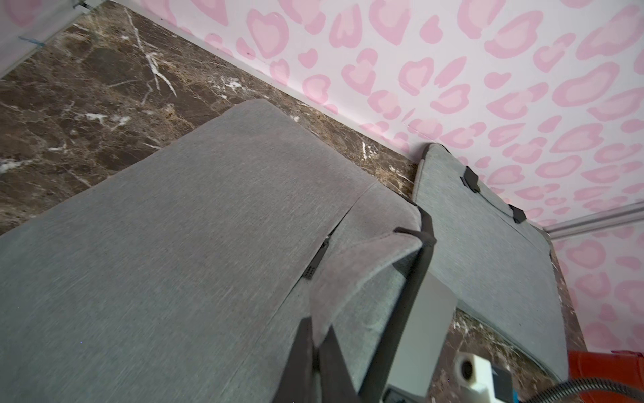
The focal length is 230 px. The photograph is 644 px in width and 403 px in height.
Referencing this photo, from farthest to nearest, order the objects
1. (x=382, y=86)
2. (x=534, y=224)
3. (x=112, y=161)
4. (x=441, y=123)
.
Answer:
1. (x=534, y=224)
2. (x=441, y=123)
3. (x=382, y=86)
4. (x=112, y=161)

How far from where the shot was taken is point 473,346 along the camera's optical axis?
0.386m

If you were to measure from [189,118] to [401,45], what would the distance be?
35.3cm

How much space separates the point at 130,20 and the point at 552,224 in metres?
1.090

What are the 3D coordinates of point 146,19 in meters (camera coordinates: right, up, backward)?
(-0.274, 0.275, -0.366)

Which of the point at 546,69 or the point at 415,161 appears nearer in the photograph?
the point at 546,69

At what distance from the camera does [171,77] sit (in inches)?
13.61

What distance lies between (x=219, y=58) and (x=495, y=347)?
0.692 metres

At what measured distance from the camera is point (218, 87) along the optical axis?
37.3 cm

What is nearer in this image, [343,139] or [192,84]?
[192,84]

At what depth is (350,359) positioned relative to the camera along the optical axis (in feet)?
0.459

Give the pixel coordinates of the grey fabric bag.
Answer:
(174,261)

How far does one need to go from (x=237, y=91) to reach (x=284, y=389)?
1.356ft

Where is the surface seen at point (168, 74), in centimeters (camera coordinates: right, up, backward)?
(-22.5, 18.1, -34.6)

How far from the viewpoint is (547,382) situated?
42.6cm

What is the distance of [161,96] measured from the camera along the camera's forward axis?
328mm

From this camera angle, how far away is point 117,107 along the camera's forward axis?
29.8 centimetres

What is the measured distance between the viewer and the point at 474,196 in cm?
48.7
